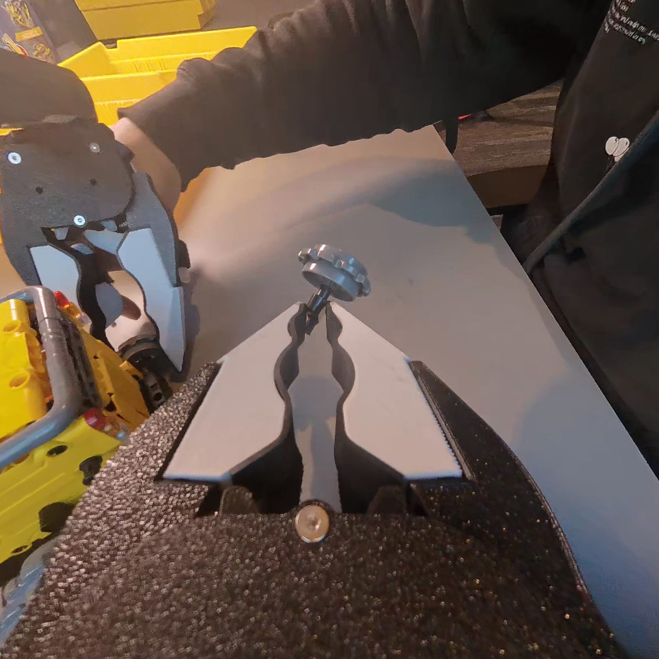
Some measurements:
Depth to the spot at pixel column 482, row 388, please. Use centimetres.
21.2 centimetres.

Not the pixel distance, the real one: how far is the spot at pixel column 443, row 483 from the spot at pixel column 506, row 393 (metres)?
0.177 metres.

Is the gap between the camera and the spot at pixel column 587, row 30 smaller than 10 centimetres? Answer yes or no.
No.

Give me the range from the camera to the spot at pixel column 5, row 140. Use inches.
6.5 inches.

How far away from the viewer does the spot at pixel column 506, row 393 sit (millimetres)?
209 millimetres.

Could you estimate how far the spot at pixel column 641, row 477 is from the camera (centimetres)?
17.4 centimetres.

